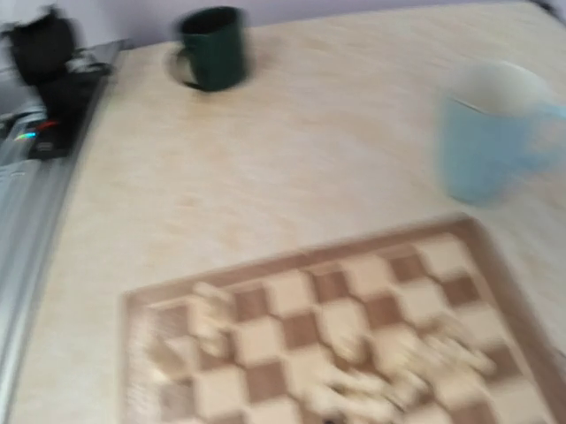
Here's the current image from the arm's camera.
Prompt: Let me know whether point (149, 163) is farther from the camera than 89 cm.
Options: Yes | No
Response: No

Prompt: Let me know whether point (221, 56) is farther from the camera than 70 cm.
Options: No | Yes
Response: No

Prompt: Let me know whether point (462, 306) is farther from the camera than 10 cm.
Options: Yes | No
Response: Yes

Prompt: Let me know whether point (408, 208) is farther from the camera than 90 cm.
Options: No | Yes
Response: No

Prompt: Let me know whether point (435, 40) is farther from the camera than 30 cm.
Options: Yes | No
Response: Yes

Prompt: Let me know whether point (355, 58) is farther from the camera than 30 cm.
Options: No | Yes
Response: Yes

